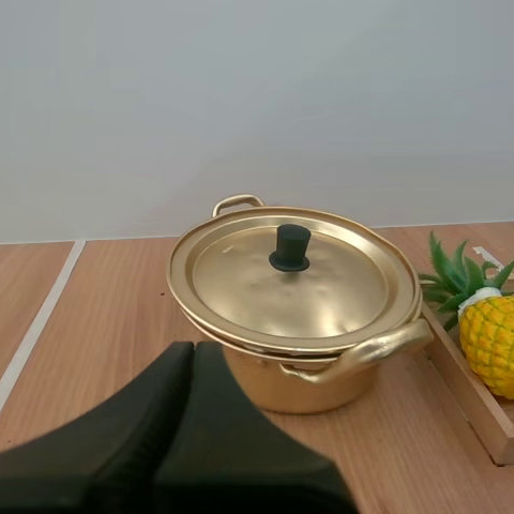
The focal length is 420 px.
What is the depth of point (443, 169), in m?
0.476
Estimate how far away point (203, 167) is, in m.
0.455
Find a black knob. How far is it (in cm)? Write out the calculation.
Location: (292, 246)
Edges: (288, 271), (291, 223)
Size in the image = sqrt((291 - 288)^2 + (271 - 223)^2) = 48 px
True size ≈ 3.3 cm
Depth = focal length * true size / size in the image = 420 * 3.3 / 48 = 28.9 cm
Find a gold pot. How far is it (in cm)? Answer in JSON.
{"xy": [287, 391], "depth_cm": 25.2}
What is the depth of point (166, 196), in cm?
46.9
